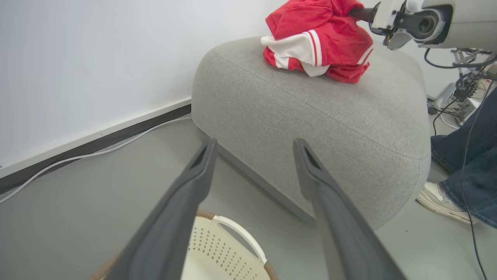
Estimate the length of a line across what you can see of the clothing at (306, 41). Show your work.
Real size ≈ 19.8 cm
Endpoints: (261, 41), (372, 41)
Size in pixels = 372 - 261 = 111 px
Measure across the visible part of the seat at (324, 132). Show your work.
Real size ≈ 49.3 cm
Endpoints: (198, 128), (429, 137)
Size in pixels = √((429 - 198)² + (137 - 128)²) = 231 px
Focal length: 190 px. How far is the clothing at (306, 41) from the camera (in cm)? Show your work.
Depth = focal length × real size / size in pixels = 190 × 19.8 / 111 = 33.9 cm
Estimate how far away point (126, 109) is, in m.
0.509
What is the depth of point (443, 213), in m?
0.580
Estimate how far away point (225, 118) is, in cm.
44.0
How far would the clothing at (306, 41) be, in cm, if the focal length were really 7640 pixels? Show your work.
Depth = focal length × real size / size in pixels = 7640 × 19.8 / 111 = 1362.8 cm
